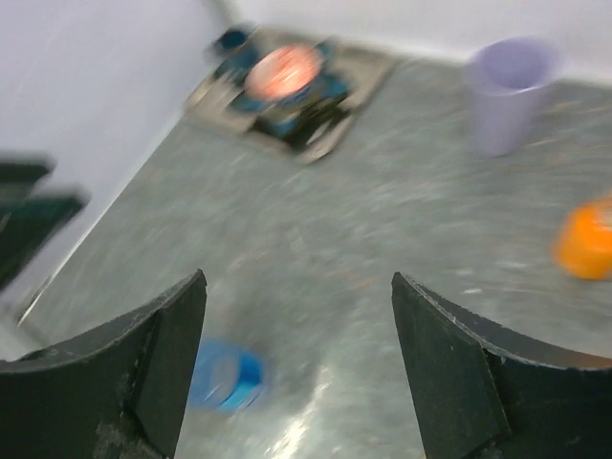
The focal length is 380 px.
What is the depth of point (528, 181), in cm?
47.6
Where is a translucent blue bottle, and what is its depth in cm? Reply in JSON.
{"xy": [228, 372], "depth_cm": 35.6}
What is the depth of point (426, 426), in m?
0.111
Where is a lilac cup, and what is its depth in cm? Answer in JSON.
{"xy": [511, 76], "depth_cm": 45.6}
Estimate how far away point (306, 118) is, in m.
0.616
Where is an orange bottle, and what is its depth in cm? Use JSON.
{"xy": [583, 248], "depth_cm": 36.2}
